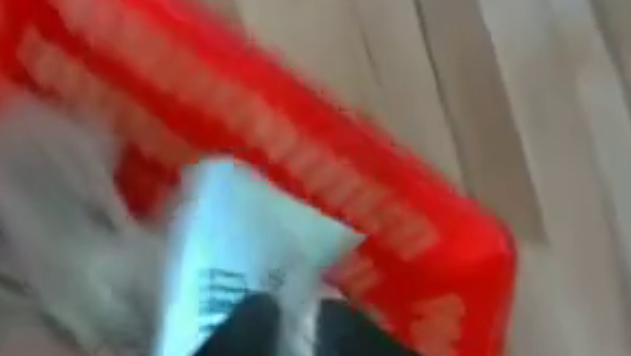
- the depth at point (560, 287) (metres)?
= 0.299
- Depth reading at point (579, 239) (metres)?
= 0.319
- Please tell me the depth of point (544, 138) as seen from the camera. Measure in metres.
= 0.338
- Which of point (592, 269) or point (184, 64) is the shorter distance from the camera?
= point (184, 64)
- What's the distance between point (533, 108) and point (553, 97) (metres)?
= 0.020
